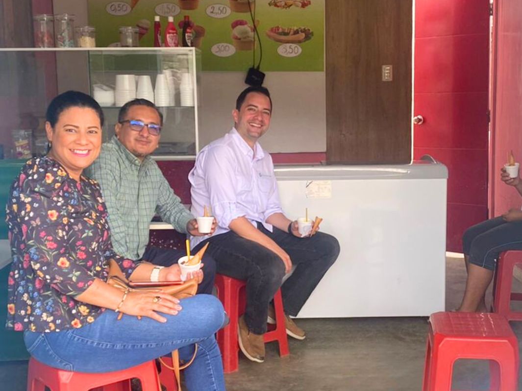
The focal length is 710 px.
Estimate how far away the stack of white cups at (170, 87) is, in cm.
357.4
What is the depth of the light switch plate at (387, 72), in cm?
512.9
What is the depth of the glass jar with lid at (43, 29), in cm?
356.1
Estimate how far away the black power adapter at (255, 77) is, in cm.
539.5
